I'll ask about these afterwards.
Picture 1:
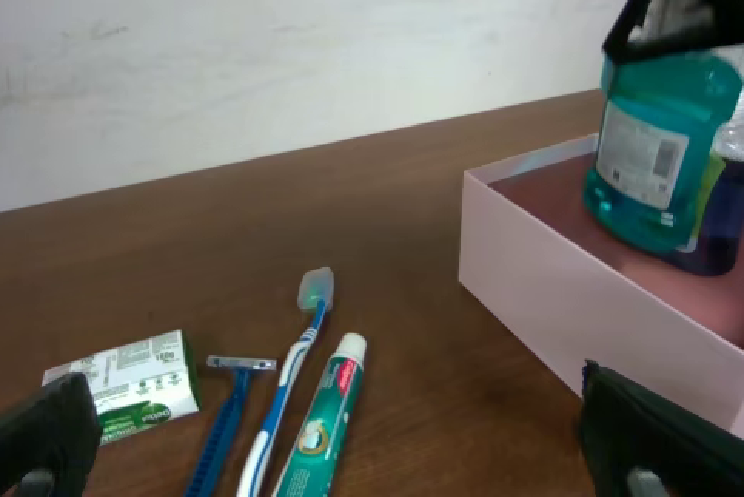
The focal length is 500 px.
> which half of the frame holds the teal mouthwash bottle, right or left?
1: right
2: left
1
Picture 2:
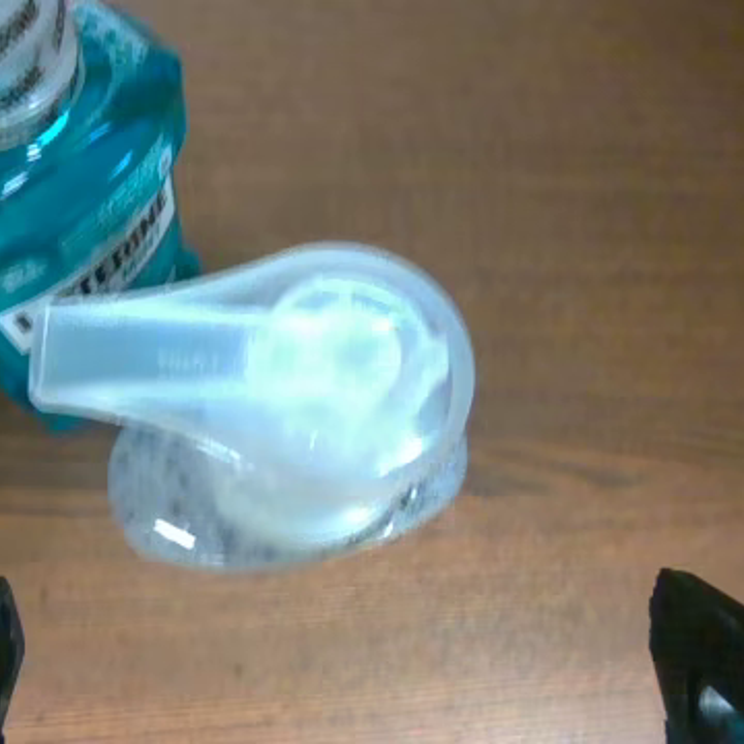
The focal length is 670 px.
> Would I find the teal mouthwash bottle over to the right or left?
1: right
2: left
2
